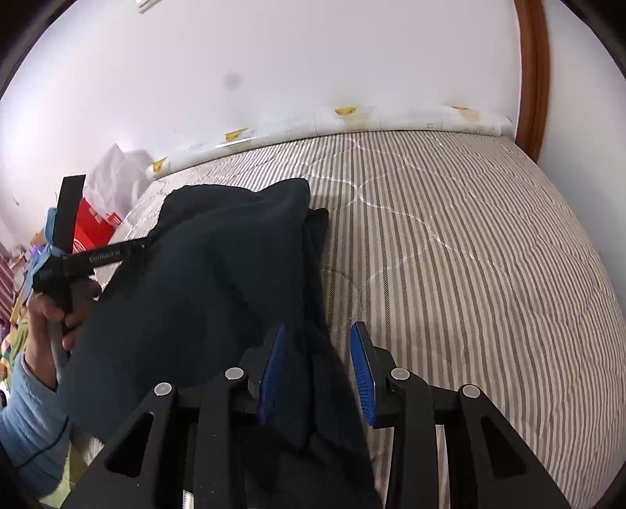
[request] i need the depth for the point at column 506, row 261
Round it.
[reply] 20 cm
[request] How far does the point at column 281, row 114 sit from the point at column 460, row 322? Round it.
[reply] 51 cm
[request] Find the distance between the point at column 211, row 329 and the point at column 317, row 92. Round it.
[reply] 48 cm
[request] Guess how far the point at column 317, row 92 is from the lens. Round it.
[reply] 41 cm
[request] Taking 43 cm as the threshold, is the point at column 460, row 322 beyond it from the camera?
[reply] nope
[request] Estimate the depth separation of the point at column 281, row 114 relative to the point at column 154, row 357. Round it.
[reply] 31 cm
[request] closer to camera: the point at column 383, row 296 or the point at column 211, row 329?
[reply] the point at column 211, row 329
